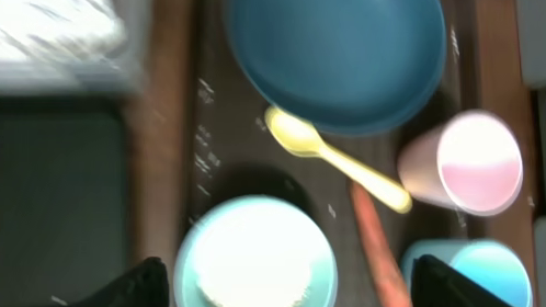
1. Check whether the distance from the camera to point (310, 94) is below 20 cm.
No.
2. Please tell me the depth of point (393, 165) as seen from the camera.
34.9 cm.
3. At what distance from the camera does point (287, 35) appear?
34.5 cm.
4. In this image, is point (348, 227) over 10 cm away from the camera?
Yes.
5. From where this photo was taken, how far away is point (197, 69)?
32.8 cm.
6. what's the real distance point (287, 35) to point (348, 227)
19.3 cm.
